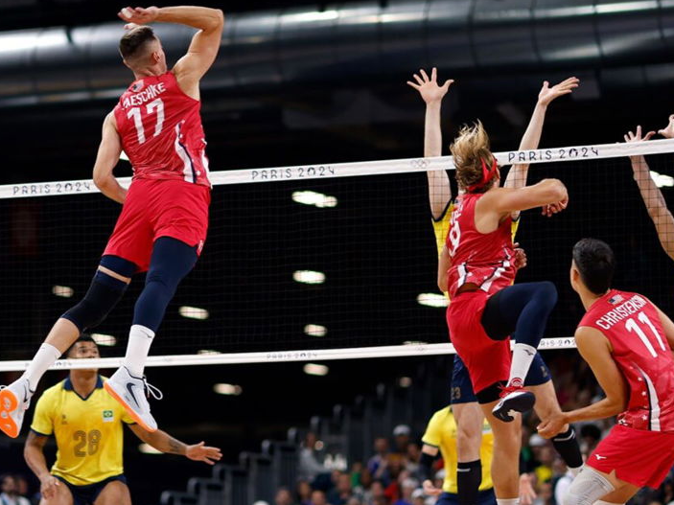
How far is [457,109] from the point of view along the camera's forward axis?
22898mm

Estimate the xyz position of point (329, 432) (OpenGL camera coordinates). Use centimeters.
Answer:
(-17, -400, -3185)

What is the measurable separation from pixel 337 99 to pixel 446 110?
1.79m

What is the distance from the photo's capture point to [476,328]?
983cm

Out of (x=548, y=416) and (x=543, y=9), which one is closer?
(x=548, y=416)

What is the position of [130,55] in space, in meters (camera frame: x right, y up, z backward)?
(-1.41, 1.36, -9.86)

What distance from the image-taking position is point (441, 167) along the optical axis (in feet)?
38.8

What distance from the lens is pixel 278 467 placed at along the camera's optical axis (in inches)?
1138

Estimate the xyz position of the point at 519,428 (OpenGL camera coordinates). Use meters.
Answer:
(1.33, -1.28, -10.38)

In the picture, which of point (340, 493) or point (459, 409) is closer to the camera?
point (459, 409)

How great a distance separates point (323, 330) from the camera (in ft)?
114

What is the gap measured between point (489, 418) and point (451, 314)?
34.9 inches

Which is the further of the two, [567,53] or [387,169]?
[567,53]

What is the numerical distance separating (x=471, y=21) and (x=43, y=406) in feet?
34.6

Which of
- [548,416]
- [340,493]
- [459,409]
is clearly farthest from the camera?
[340,493]

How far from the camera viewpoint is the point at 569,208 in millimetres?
23935

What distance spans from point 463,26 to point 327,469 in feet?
35.8

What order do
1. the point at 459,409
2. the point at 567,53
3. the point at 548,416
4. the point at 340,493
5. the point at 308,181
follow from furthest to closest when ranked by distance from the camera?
the point at 308,181 > the point at 340,493 > the point at 567,53 > the point at 459,409 > the point at 548,416

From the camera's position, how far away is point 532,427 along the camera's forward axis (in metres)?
25.6

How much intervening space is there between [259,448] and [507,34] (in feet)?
78.3

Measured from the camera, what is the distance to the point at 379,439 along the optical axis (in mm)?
27877

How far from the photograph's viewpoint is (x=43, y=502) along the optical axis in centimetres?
1276

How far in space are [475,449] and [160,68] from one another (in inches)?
153
